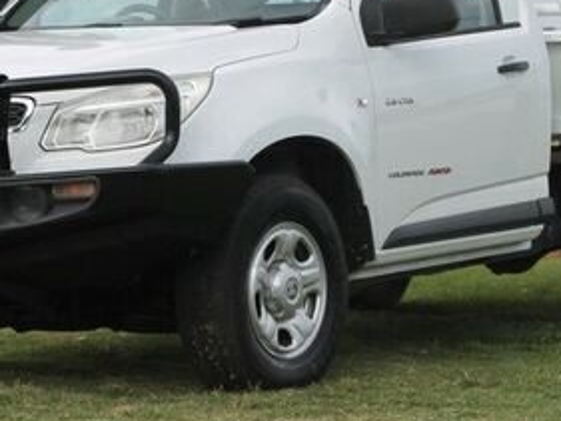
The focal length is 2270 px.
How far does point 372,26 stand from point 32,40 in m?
1.51

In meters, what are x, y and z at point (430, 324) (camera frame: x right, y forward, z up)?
(0.82, 12.49, -0.62)

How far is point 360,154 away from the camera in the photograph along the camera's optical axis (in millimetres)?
9929

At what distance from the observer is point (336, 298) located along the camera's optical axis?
9.72m

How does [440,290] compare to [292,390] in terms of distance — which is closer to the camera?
[292,390]

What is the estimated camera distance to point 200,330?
9.19m

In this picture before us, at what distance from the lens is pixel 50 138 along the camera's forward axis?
8930 mm

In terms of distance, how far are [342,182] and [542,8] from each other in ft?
9.62

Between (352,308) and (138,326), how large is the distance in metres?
3.77

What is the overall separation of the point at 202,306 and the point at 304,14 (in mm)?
1495

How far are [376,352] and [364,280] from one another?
90 centimetres

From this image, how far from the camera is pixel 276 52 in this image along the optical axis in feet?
31.2

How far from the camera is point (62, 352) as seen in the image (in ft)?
36.6

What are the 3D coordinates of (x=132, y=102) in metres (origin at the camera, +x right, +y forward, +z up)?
(-0.58, 8.93, 0.42)

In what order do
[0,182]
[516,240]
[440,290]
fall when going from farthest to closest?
[440,290], [516,240], [0,182]

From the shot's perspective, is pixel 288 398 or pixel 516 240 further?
pixel 516 240

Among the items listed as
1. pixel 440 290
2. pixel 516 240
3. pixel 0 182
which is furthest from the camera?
pixel 440 290

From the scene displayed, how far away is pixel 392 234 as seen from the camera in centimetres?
1025

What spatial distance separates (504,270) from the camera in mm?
12078

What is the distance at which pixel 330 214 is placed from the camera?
9.67 m

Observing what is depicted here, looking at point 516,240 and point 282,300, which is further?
point 516,240

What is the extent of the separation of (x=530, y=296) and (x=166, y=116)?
5.60m

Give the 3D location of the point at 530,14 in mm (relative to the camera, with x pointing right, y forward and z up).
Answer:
(1225, 11134, 960)
